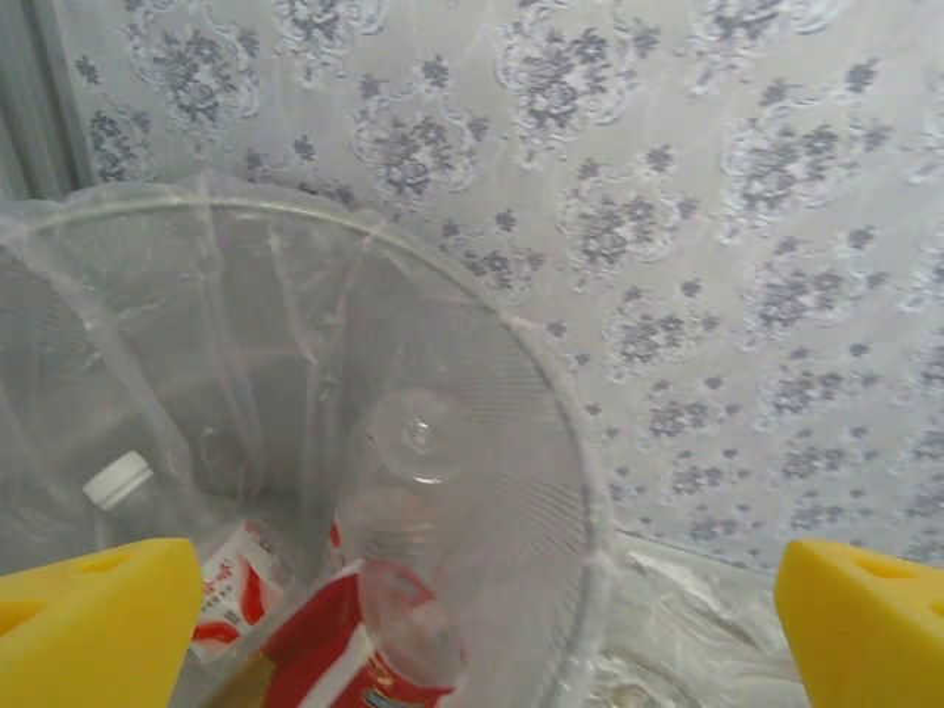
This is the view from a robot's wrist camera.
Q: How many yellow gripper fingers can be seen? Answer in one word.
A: Two
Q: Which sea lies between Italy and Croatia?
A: The Adriatic Sea lies between Italy and Croatia.
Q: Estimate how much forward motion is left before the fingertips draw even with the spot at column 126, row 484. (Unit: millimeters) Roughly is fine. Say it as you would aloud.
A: One hundred seventy-five millimetres.
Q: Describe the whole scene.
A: A round mesh bin lined with a clear plastic bag holds a plastic bottle, clear plastic items and some red and white packaging. Behind it is a pale wall with a grey floral pattern, and clear plastic covers the surface to the right. Two yellow gripper fingers show at the lower edges.
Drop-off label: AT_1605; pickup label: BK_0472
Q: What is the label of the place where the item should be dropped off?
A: The drop-off label is AT_1605.
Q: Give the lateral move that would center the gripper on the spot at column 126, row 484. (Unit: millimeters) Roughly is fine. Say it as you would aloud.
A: Left one hundred ninety-one millimetres.
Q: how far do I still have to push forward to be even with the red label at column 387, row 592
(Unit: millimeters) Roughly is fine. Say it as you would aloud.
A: One hundred twenty-four millimetres.
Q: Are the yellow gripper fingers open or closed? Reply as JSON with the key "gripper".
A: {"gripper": "open"}
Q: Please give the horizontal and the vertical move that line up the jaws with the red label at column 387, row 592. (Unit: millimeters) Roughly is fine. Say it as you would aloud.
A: Left forty-five millimetres and down one hundred forty-two millimetres.
